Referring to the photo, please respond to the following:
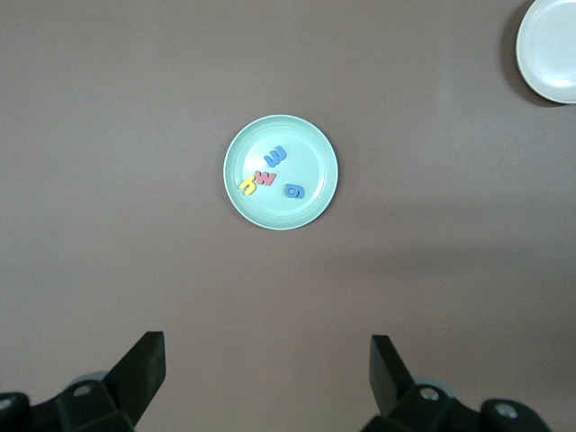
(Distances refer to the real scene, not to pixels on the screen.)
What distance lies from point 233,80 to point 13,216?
484 mm

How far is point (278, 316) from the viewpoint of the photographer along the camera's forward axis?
0.668 meters

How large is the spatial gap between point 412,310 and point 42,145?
2.471 ft

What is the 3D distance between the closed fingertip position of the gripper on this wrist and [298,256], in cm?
48.9

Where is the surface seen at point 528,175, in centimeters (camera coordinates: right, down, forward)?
(43.3, -8.0, 62.9)

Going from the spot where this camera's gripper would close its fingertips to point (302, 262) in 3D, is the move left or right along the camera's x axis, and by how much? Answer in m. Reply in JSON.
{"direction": "right", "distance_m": 0.033}

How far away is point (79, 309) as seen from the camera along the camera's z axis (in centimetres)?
67.1

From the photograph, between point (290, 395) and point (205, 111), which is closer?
point (205, 111)

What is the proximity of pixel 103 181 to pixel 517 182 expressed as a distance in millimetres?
758

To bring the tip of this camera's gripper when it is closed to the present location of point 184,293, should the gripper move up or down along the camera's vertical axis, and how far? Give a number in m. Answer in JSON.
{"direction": "down", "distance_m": 0.079}

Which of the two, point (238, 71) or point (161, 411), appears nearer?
point (238, 71)

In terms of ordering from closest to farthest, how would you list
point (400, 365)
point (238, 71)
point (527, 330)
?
point (400, 365) < point (238, 71) < point (527, 330)

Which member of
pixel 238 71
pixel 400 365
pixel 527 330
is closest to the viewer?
pixel 400 365

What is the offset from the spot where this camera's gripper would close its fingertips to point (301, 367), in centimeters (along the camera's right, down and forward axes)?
(3.1, 22.7, 51.7)

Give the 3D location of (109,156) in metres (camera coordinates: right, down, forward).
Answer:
(-0.331, -0.116, 0.633)

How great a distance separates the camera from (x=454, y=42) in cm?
60.1

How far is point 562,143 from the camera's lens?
0.621 meters

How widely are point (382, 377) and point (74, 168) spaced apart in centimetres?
68.2

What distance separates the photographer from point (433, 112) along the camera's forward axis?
2.023 feet

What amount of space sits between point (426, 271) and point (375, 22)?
45.4 centimetres

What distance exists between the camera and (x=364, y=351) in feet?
2.216

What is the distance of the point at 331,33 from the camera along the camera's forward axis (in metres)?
0.602

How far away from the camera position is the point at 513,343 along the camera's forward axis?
26.39 inches

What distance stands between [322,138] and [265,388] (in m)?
0.493

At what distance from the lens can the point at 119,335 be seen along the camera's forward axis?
67.7 centimetres

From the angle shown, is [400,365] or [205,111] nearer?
[400,365]

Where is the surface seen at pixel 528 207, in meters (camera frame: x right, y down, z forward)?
(0.438, -0.023, 0.637)
